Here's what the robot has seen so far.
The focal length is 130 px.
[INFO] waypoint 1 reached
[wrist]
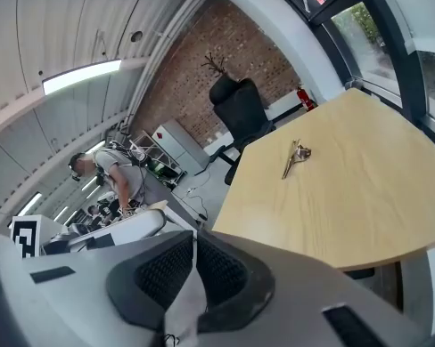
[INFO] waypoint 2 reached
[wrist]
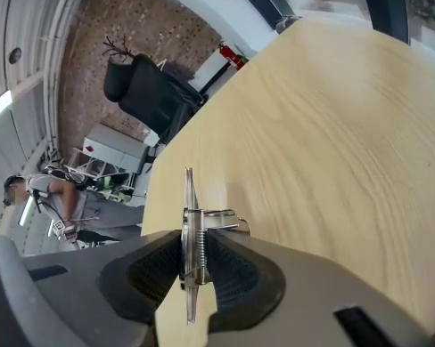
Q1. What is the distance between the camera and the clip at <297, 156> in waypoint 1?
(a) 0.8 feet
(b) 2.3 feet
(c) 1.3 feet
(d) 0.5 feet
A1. c

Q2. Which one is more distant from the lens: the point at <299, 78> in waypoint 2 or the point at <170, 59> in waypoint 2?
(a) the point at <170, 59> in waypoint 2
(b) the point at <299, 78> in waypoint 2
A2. a

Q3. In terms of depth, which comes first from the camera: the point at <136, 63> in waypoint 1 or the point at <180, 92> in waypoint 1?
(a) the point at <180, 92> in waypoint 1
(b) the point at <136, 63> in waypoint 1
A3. b

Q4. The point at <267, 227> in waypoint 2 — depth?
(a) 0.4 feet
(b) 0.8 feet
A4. a

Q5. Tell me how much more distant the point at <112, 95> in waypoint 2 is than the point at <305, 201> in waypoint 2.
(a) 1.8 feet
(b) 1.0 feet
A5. a

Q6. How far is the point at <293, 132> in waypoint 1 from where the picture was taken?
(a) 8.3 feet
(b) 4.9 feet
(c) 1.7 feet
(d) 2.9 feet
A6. c

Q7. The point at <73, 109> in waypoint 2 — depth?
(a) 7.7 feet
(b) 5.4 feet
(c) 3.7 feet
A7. b

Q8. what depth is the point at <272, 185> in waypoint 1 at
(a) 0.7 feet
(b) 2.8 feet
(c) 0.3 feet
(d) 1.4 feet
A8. d

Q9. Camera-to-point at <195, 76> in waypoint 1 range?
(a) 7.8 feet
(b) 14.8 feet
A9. a

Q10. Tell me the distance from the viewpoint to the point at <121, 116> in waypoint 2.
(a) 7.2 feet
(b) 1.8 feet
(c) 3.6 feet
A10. a

